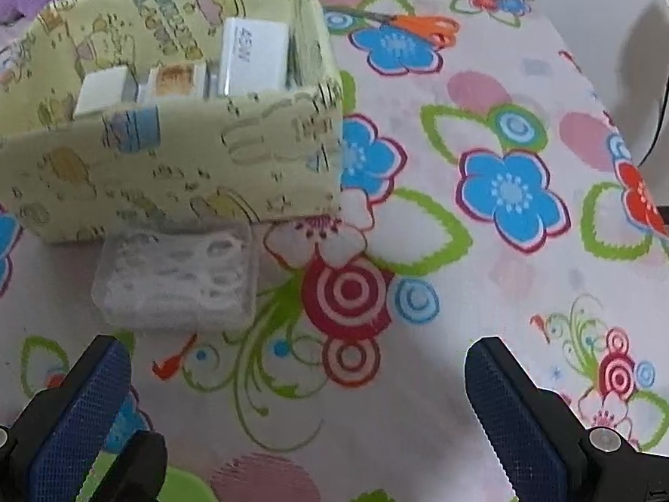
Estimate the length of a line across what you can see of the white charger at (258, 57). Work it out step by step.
Physical size ≈ 4.5 cm
Edge pixels: (220, 56), (287, 59)
Size in pixels = sqrt((287 - 220)^2 + (59 - 56)^2) = 67 px
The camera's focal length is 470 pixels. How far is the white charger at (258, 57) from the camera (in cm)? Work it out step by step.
Distance from the camera = focal length * physical size / size in pixels = 470 * 4.5 / 67 = 31.6 cm
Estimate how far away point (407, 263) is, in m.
0.257
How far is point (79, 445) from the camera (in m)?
0.081
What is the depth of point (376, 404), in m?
0.214
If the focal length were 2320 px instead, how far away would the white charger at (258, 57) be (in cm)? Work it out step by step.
Distance from the camera = focal length * physical size / size in pixels = 2320 * 4.5 / 67 = 155.8 cm
